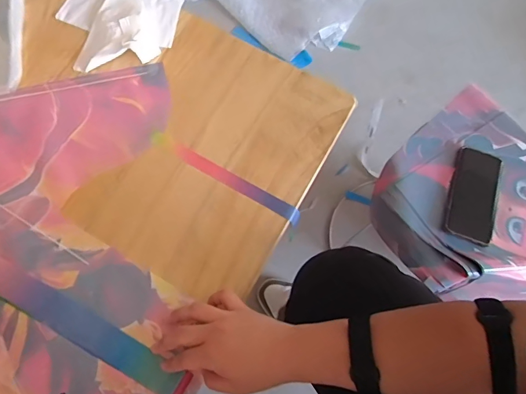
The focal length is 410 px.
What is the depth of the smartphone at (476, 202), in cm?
69.6
